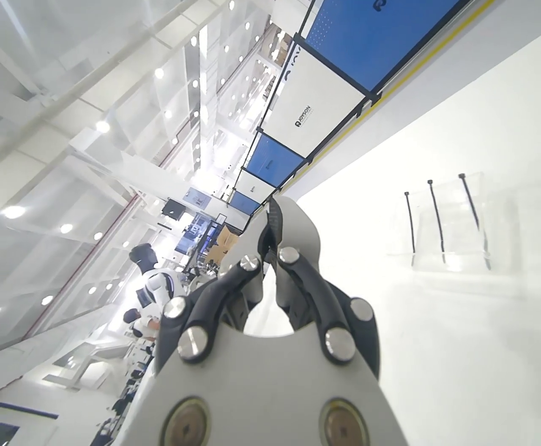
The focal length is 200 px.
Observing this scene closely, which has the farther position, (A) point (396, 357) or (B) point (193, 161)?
(B) point (193, 161)

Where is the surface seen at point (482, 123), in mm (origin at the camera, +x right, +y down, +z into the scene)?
(282, -123, 258)

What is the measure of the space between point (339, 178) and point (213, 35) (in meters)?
6.816

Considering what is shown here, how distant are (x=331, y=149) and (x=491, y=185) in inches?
104.48

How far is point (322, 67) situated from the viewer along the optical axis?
6.721 feet

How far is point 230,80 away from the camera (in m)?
6.223

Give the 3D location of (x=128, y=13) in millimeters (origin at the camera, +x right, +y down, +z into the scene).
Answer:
(-2920, -4009, 3692)

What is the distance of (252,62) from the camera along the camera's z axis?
634.8 cm

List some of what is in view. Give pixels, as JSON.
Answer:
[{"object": "clear stand", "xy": [456, 257]}, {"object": "zip ties", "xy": [438, 221]}]

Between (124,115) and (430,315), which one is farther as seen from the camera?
(124,115)

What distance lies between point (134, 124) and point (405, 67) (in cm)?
576.3

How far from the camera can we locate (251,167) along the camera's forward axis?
3.871 m

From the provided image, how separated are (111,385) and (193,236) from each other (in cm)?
398.8

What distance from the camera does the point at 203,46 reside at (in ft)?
16.669

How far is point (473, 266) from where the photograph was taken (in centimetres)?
19.6

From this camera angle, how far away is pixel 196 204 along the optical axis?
201.34 inches

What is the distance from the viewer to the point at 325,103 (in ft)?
7.768

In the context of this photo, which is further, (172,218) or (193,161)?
(193,161)
